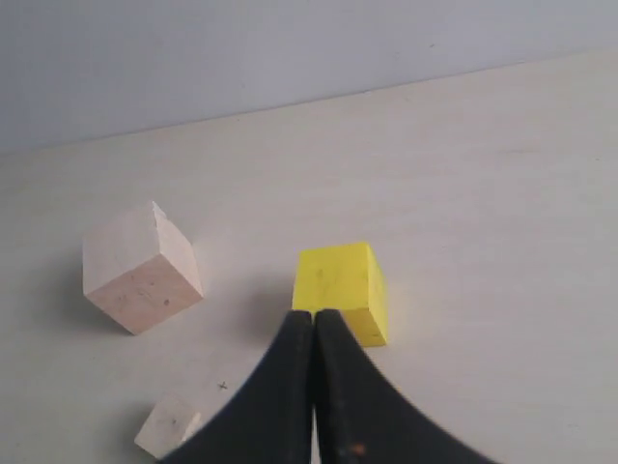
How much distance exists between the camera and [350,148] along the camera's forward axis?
0.555 m

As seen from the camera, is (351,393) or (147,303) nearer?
(351,393)

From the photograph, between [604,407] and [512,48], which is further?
[512,48]

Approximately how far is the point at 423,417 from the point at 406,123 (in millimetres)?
505

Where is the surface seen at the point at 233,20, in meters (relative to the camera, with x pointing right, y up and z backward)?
(-0.089, 0.231, -0.575)

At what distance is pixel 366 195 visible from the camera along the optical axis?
497 millimetres

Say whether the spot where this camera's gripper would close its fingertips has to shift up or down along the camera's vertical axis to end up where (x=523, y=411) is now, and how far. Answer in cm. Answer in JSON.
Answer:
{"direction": "down", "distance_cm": 9.8}

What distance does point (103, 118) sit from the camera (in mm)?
750

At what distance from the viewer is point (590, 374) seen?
32.1cm

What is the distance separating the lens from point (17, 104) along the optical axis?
0.765 meters

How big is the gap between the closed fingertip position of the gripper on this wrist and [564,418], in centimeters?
27.0

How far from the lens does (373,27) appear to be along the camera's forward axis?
0.547 m

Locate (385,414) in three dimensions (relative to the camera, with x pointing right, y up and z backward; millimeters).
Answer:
(12, -30, -72)

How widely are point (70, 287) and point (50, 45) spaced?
1.111 ft

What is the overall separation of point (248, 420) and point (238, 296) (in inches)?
16.02

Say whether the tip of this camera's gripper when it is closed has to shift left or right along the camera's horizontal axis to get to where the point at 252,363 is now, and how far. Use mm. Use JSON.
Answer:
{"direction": "left", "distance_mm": 49}

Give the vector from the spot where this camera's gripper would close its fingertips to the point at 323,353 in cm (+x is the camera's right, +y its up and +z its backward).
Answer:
(0.2, 0.7, 2.7)

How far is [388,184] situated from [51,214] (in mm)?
491

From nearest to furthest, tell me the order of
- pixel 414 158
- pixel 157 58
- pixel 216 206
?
pixel 414 158, pixel 216 206, pixel 157 58

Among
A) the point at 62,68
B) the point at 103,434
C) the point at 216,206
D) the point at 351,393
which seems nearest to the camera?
the point at 351,393

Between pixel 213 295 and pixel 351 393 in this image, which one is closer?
pixel 351 393

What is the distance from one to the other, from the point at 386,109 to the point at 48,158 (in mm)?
576

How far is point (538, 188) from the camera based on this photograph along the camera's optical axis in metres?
0.430

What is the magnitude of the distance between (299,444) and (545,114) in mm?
501

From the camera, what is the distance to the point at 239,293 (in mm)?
472

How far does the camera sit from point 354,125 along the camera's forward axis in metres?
0.579

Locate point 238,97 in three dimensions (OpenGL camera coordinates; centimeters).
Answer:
(-9.6, 16.2, -66.3)
